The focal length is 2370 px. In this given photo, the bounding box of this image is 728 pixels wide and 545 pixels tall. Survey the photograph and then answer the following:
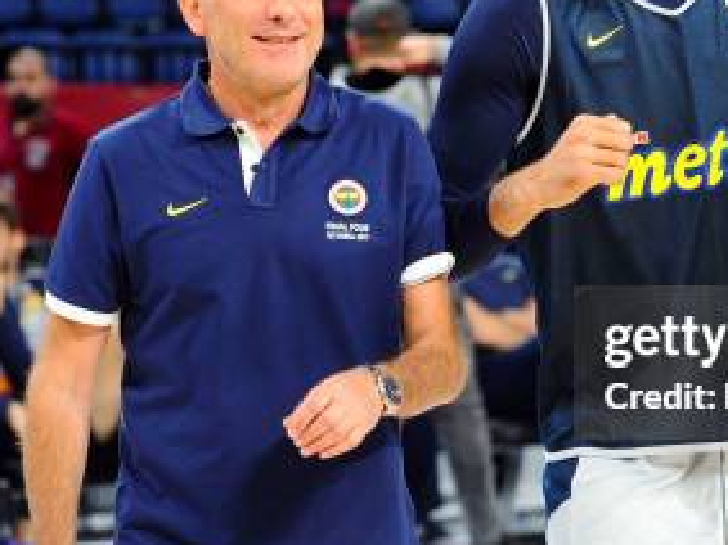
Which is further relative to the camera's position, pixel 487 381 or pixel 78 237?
pixel 487 381

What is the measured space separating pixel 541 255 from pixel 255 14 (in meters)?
0.72

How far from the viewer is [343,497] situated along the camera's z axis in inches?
121

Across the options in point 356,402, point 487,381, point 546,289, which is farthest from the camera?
point 487,381

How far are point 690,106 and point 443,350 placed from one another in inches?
23.0

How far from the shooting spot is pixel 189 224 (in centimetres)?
303

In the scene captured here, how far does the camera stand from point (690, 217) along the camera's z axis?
3.42 meters

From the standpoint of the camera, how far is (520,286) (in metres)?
8.36

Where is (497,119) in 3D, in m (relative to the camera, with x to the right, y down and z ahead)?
(0.20, -0.22, 3.45)

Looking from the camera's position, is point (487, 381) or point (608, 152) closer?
point (608, 152)

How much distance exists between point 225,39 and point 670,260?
0.77 m

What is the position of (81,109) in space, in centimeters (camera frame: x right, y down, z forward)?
(-143, -83, 1198)

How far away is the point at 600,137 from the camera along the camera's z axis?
10.3 feet

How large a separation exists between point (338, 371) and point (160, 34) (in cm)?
1098

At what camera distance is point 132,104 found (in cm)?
1207

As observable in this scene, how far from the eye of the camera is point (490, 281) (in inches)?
327

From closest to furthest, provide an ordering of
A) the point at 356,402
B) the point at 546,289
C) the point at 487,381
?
the point at 356,402
the point at 546,289
the point at 487,381

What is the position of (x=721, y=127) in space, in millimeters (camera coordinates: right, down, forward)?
(518, -210, 3413)

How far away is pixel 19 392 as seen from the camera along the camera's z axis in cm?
795

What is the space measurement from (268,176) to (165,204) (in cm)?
14

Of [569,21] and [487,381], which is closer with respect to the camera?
[569,21]

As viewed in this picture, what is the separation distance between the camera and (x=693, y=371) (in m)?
3.45

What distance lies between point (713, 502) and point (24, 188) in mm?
7366
